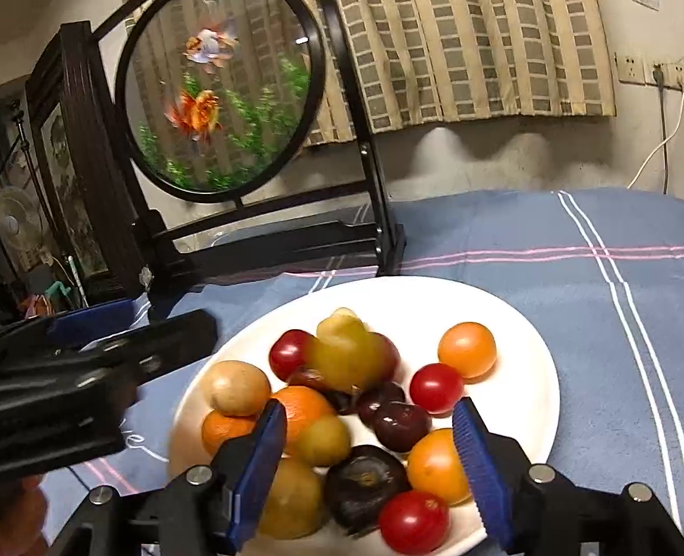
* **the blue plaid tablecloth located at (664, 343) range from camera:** 7 inches
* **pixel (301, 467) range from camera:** 6 inches
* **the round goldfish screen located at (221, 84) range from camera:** 14 inches
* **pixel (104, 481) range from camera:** 8 inches
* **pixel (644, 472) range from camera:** 4 inches
